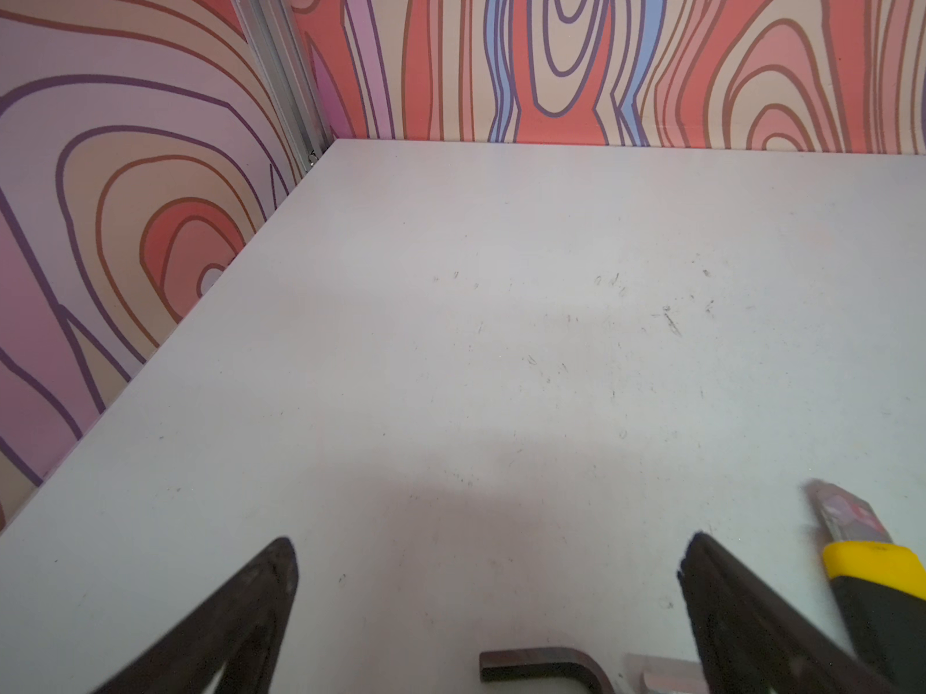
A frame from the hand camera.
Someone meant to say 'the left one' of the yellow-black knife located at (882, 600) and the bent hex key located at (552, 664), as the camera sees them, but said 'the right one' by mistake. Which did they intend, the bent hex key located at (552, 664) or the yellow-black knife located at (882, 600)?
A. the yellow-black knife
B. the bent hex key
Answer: B.
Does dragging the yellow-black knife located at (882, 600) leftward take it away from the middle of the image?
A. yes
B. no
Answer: B.
